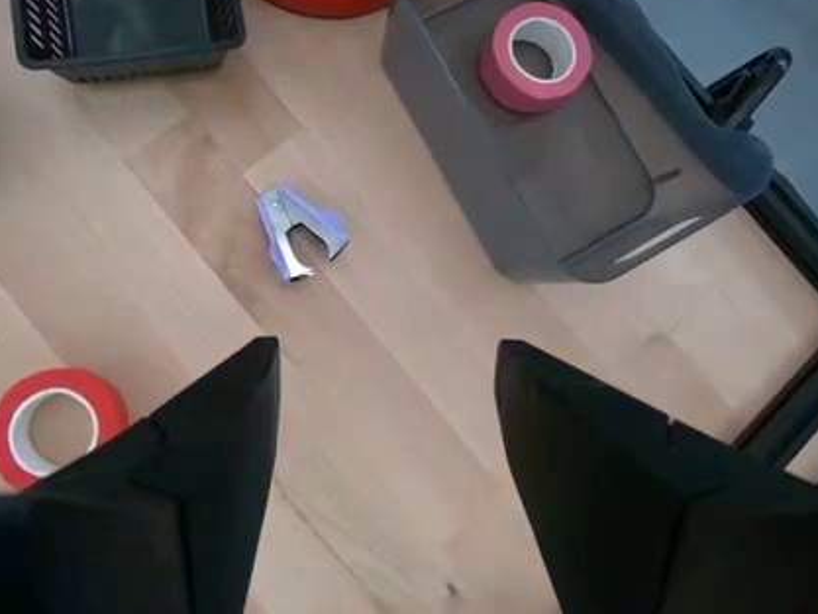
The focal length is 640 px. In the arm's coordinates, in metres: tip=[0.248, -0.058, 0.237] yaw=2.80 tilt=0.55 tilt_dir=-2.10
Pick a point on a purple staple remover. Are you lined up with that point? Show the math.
Purple staple remover: pixel (281, 210)
Going straight down, the gripper lands at: (303, 369)
Gap right in the picture ~ -0.014 m
Gap up in the picture ~ 0.088 m
Picture right, in the arm's axes = (cos(yaw), sin(yaw)) = (cos(2.80), sin(2.80)) = (-0.942, 0.335)
Picture up, in the arm's axes = (-sin(yaw), cos(yaw)) = (-0.335, -0.942)
Move = gap right * picture right + gap up * picture up = -0.014 * (-0.942, 0.335) + 0.088 * (-0.335, -0.942) = (-0.016, -0.088) m
Target = tip + move = (0.248, -0.058) + (-0.016, -0.088) = (0.232, -0.146) m
Length of the move = sqrt((-0.016)**2 + (-0.088)**2) = 0.089 m
Lined up (within 0.02 m)? 0.089 >= 0.02, so no
